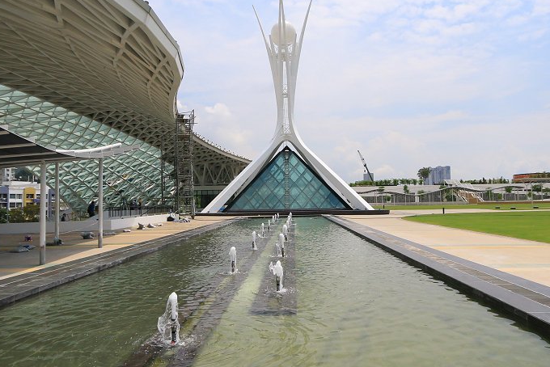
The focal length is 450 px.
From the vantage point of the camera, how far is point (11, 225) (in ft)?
80.6

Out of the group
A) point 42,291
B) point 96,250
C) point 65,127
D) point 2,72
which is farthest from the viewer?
point 65,127

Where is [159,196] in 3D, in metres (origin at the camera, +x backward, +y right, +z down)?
(-65.28, -16.67, 1.87)

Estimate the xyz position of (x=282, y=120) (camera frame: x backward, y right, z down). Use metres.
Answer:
(-45.94, 0.78, -6.53)

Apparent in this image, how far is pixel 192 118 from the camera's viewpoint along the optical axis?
3903cm

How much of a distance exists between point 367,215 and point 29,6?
29.9 meters

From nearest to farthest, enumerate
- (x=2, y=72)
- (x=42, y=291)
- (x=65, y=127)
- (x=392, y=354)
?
(x=392, y=354) → (x=42, y=291) → (x=2, y=72) → (x=65, y=127)

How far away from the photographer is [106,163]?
53.1 meters

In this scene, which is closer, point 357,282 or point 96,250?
point 357,282

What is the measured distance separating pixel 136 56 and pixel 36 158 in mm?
8915

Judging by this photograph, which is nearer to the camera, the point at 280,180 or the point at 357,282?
the point at 357,282

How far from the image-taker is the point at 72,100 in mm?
33871

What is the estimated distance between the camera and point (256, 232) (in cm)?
2307

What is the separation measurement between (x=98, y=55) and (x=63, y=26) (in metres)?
3.67

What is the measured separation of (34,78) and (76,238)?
437 inches

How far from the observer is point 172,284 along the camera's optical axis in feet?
31.4

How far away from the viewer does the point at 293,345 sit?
5463 millimetres

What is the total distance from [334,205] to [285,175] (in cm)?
598

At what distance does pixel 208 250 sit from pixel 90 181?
42268mm

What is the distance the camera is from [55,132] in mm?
41031

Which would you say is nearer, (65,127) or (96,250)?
(96,250)

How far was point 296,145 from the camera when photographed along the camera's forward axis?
45938mm

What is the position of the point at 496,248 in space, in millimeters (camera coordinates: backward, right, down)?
(-13299, 6520, 1909)
